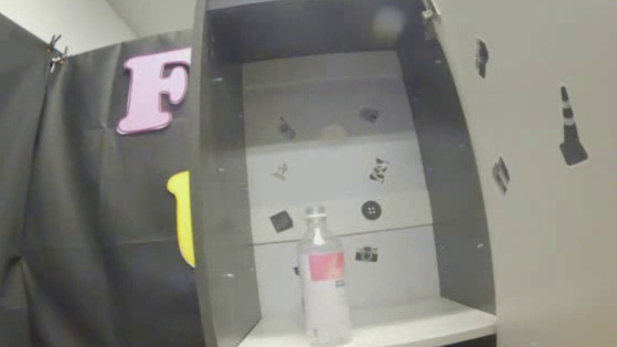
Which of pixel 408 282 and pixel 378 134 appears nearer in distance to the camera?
pixel 408 282

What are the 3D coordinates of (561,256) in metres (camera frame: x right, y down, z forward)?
(0.236, 0.083, 0.258)

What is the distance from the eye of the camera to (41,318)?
0.75 m

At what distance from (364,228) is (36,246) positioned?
3.155 ft

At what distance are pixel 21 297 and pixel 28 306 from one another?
0.04m

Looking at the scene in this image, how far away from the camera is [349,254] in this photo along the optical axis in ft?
2.24

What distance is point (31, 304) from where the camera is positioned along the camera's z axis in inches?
29.58

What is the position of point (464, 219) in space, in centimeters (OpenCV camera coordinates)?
(25.5, 8.2, 53.3)

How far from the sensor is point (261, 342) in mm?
465

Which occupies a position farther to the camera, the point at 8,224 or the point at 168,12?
the point at 168,12

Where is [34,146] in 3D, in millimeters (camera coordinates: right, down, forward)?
(-937, -125, 941)

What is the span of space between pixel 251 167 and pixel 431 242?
0.42m

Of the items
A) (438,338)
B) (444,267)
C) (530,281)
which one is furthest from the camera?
(444,267)

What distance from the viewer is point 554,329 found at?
250 millimetres

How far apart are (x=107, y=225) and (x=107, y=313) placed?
285 mm

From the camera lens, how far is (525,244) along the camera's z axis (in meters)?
0.32

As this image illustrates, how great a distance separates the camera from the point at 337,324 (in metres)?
0.42

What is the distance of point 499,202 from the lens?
1.265 feet

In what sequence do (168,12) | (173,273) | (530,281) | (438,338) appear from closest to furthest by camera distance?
(530,281) < (438,338) < (173,273) < (168,12)

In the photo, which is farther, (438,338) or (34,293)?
(34,293)

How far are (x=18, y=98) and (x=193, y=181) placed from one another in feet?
3.40

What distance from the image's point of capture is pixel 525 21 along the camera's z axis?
265mm

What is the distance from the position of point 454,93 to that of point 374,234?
0.35m
